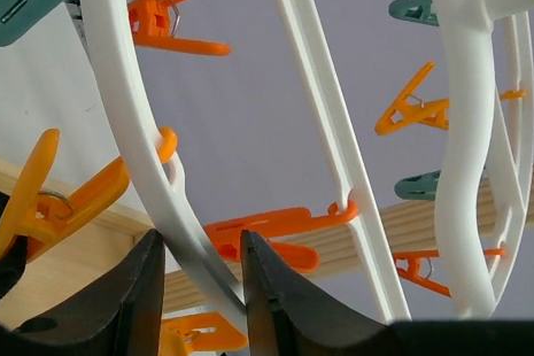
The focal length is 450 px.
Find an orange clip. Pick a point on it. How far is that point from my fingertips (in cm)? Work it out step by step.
Where the fingertips would meet: pixel (206, 243), depth ≈ 14.9 cm
Orange clip: pixel (45, 216), depth ≈ 14.5 cm
Ahead = object depth − fingertip depth = 14.5 − 14.9 = -0.4 cm
Right of the fingertips ≈ -5.2 cm
Down from the fingertips ≈ -0.9 cm
Total distance = √(ahead² + right² + down²) = √((-0.4)² + (-5.2)² + (-0.9)²) = 5.3 cm
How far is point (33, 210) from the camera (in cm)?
14.4
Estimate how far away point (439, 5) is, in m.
0.200
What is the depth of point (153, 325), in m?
0.113
